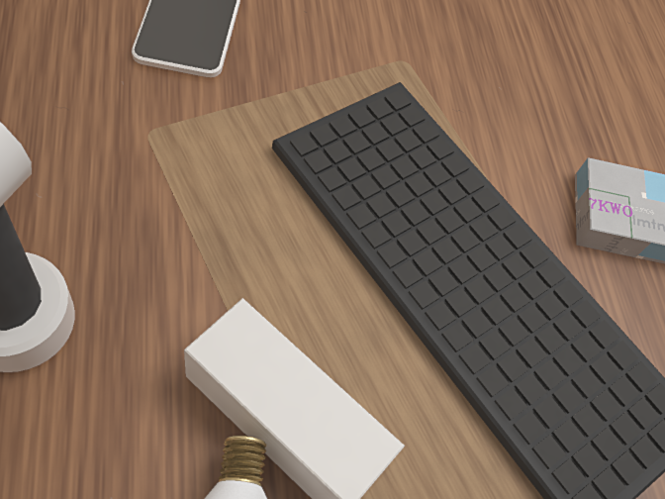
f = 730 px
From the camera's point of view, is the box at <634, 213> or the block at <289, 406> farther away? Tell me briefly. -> Probably the box.
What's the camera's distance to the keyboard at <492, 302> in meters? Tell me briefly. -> 0.522 meters from the camera.
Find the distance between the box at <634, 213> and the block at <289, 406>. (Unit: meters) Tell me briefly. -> It's about 0.323 meters.
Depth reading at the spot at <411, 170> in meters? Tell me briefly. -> Somewhere near 0.570 meters.
